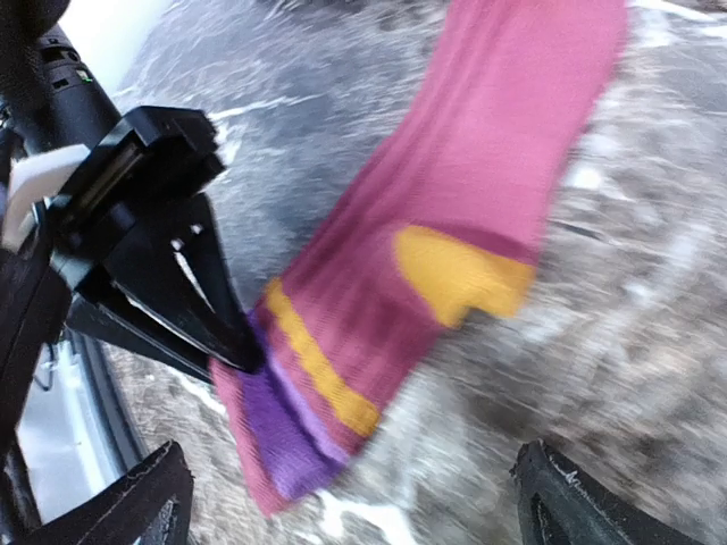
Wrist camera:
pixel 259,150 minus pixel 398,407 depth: 8.1 cm
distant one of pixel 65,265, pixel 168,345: pixel 168,345
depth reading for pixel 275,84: 21.7 cm
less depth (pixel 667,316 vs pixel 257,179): pixel 667,316
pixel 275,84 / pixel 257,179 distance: 6.7 cm
